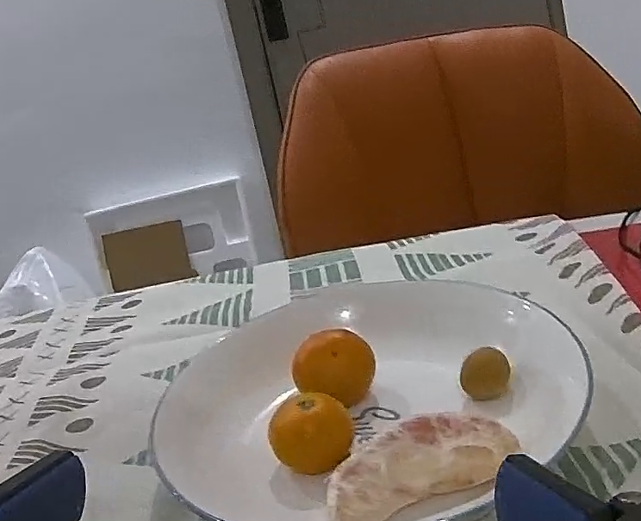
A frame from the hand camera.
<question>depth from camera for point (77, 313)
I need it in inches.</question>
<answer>That's 21.6 in.</answer>
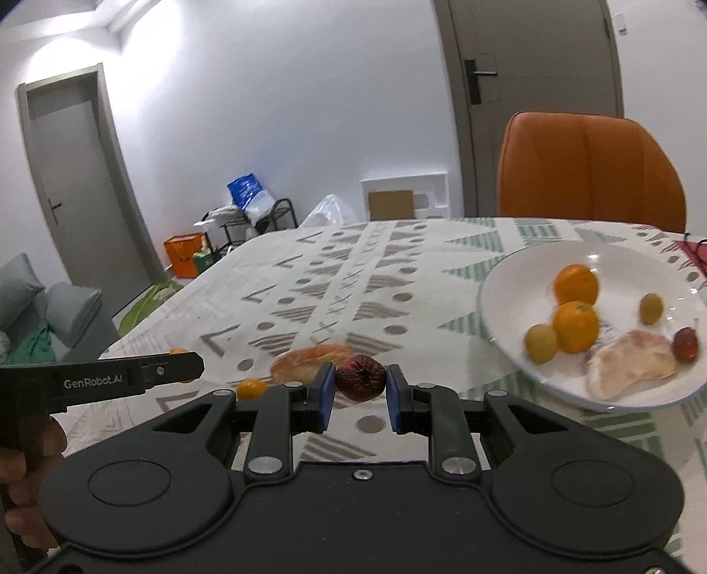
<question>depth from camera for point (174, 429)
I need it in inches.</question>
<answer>That's 2.7 in.</answer>
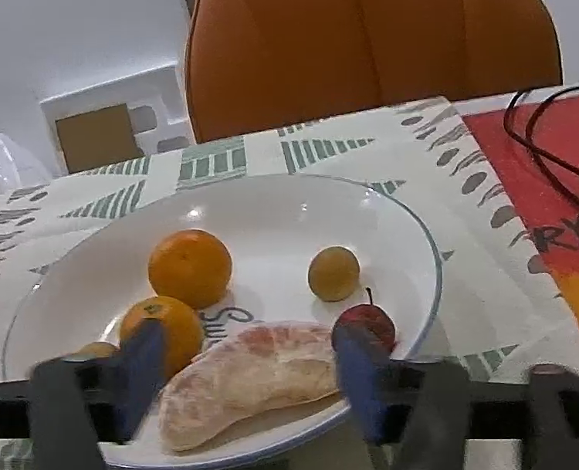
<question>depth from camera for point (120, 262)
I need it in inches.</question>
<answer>That's 12.5 in.</answer>
